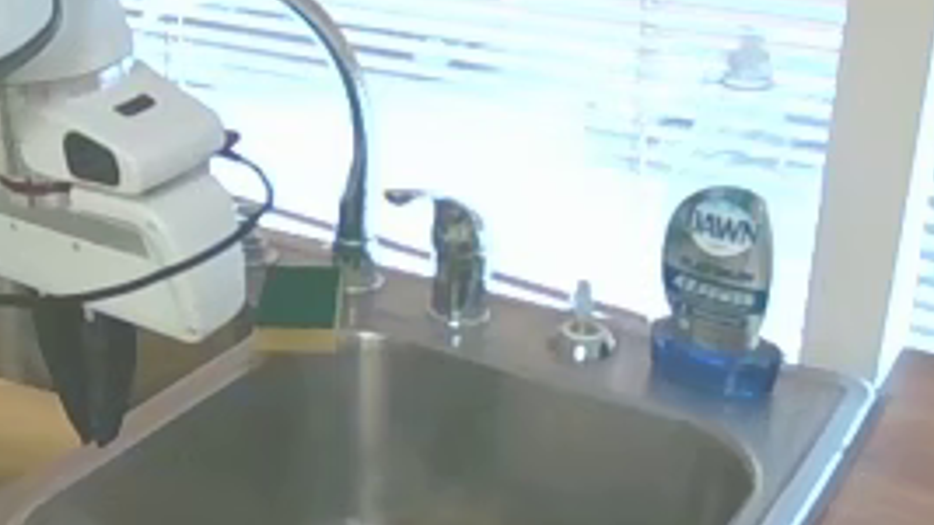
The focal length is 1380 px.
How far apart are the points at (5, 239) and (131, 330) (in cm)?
7.9
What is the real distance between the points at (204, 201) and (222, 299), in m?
0.048
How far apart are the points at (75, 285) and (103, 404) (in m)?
0.075
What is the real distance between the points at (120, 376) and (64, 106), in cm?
16.4
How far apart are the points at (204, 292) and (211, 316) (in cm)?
1.4
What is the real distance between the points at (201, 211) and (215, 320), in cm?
5.3
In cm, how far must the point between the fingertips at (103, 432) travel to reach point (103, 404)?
3.6
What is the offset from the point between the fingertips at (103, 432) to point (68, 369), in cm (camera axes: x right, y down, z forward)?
-1.5, -3.6, -2.5
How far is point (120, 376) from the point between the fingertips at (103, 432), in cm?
4.9
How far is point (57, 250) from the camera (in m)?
0.683
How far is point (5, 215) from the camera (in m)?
0.698
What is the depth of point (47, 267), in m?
0.694
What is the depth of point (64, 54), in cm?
61.3
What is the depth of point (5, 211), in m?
0.697
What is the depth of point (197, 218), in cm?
62.9
